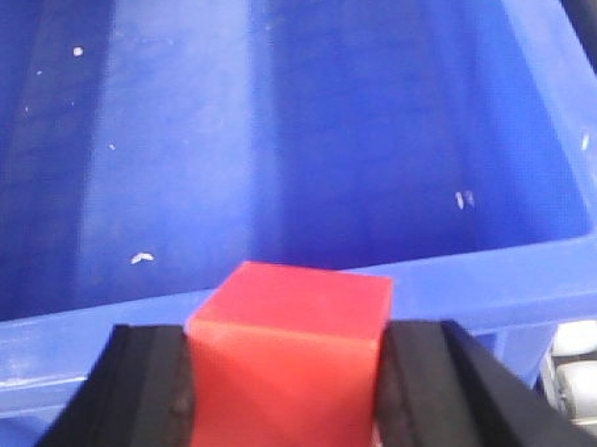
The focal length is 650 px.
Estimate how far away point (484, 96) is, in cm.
29.6
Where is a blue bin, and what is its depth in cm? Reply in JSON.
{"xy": [130, 95], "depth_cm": 48.5}
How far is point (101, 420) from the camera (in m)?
0.08
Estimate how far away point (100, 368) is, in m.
0.10
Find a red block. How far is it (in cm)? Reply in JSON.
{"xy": [286, 341], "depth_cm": 10.4}
